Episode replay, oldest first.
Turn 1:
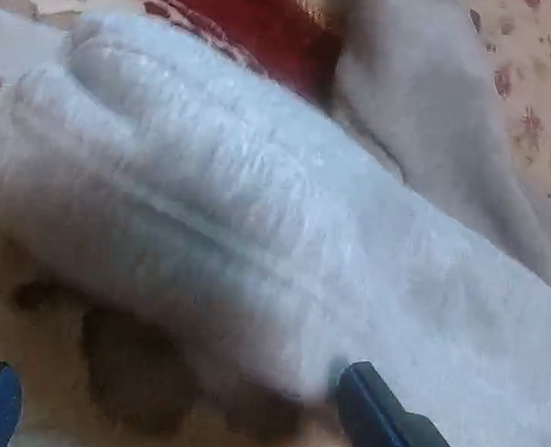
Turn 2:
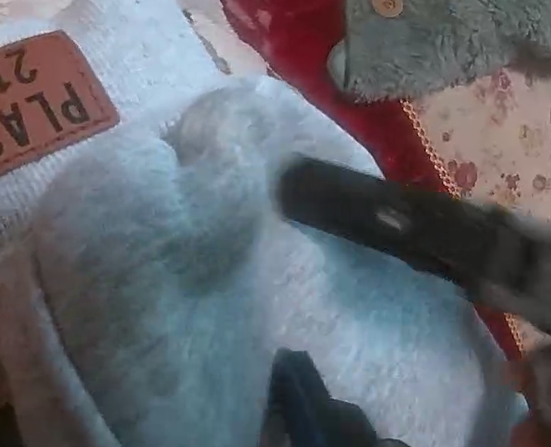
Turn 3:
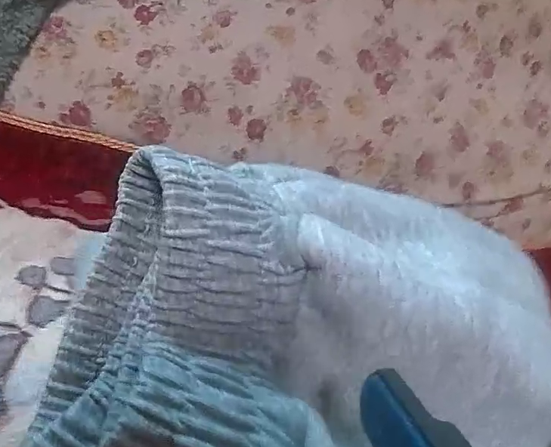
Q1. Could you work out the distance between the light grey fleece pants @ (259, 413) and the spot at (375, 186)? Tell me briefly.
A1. Approximately 411 mm.

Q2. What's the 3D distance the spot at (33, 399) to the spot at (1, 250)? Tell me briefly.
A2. Looks like 138 mm.

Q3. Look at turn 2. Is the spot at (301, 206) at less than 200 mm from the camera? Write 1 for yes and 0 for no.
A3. 1

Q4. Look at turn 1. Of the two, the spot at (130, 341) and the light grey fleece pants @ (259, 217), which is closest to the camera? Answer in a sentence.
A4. The light grey fleece pants @ (259, 217) are closer to the camera.

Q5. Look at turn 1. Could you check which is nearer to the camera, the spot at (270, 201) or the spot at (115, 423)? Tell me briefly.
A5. the spot at (270, 201)

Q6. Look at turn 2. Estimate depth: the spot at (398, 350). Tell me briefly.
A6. Maybe 132 mm.

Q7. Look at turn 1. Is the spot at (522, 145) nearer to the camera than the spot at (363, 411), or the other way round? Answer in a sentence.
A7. The spot at (363, 411) is in front.

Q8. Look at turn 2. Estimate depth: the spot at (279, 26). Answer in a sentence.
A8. I'd say 350 mm.

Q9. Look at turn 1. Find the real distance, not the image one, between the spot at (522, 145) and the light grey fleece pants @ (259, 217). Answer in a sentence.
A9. They're about 455 mm apart.

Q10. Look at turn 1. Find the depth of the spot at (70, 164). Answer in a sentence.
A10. It's about 102 mm away.

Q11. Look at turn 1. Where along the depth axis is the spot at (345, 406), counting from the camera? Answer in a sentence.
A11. That's 114 mm.

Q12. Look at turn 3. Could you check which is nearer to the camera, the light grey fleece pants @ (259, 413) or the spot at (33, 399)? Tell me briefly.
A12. Closer: the light grey fleece pants @ (259, 413)

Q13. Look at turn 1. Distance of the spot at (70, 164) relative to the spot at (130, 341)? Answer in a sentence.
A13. It comes to 73 mm.

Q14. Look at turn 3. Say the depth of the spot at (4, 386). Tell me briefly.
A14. Maybe 207 mm.

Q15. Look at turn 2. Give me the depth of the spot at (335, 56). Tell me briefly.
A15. Roughly 364 mm.

